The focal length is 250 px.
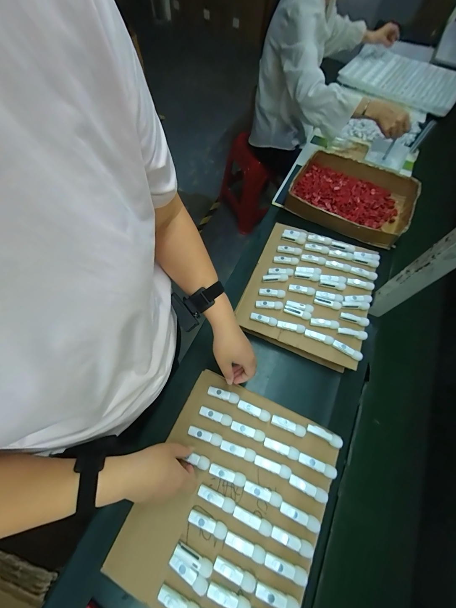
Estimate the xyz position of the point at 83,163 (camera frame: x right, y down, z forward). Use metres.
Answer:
(-0.103, -0.100, 0.178)

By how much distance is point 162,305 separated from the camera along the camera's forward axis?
0.410 m

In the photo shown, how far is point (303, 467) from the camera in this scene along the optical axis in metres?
0.441

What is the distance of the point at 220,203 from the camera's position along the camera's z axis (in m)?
1.775

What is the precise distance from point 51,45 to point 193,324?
0.356 meters

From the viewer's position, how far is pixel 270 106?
1.091 m

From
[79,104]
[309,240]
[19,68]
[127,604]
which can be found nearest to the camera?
[19,68]

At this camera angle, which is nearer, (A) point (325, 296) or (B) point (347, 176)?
(A) point (325, 296)

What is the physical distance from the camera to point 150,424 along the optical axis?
0.520 m

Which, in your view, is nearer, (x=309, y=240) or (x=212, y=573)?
(x=212, y=573)

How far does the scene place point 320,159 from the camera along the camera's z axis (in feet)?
2.899

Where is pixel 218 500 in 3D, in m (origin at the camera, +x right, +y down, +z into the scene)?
(-0.016, 0.330, 0.417)

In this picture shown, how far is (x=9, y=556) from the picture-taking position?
1.668 ft

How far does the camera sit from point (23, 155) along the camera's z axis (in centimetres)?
14.6

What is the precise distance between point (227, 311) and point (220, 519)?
1.135 ft

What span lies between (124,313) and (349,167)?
91.3 cm

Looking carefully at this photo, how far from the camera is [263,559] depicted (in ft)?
1.253

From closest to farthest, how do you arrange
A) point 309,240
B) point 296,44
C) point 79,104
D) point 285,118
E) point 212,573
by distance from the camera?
1. point 79,104
2. point 212,573
3. point 309,240
4. point 296,44
5. point 285,118

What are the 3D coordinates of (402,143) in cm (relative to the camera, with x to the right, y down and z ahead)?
(65.2, -60.1, 92.9)

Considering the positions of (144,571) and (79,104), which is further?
(144,571)

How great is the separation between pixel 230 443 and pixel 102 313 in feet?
1.182

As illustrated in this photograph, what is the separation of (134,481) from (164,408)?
0.195m

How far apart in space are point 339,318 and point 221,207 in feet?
4.559
